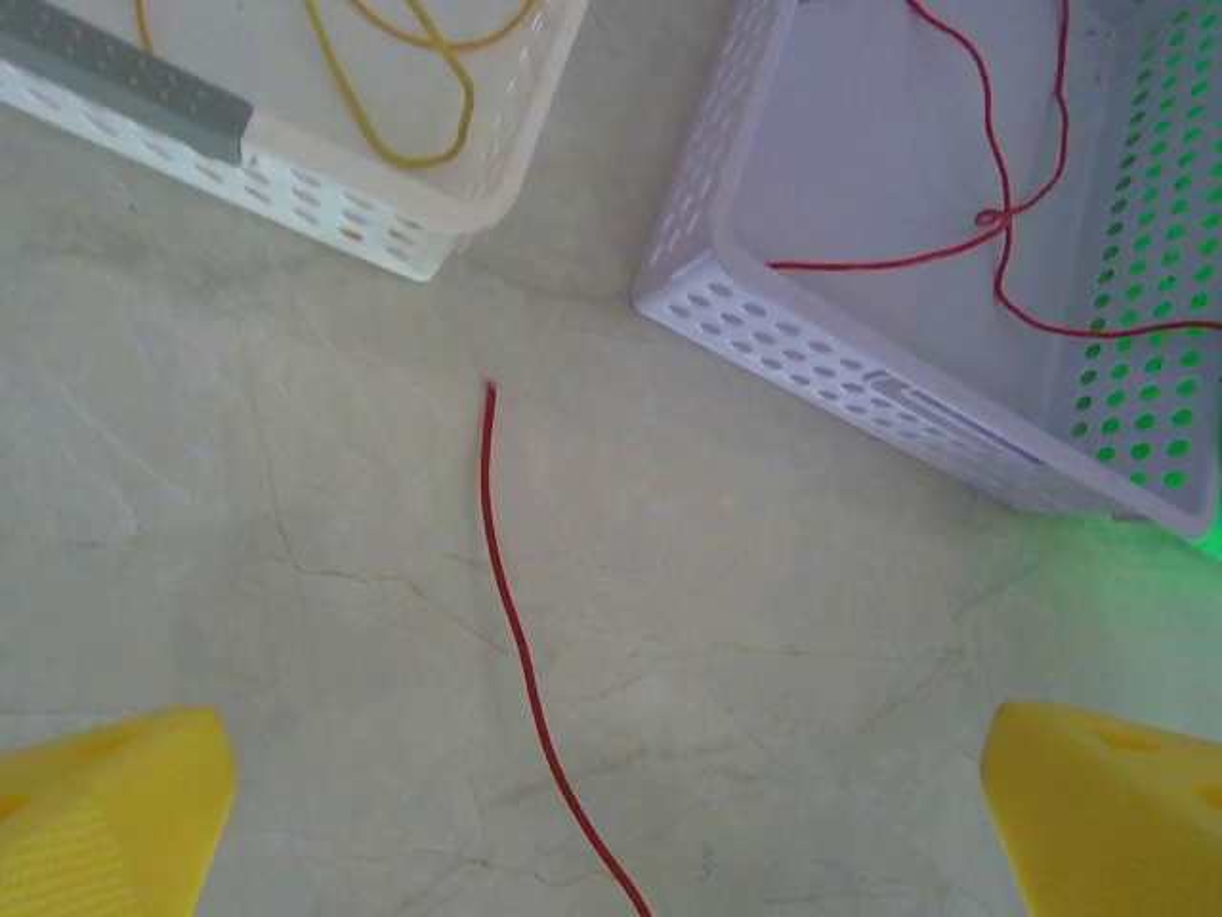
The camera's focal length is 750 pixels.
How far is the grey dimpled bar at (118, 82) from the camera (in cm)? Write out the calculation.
True span ≈ 1.5 cm
Endpoints: (107, 107), (135, 48)
Span in the image = √((135 - 107)² + (107 - 48)²) = 65 px
Depth = focal length · true span / span in the image = 750 · 1.5 / 65 = 17.3 cm
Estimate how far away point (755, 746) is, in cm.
30.5
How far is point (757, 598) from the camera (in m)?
0.312
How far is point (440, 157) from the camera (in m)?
0.270
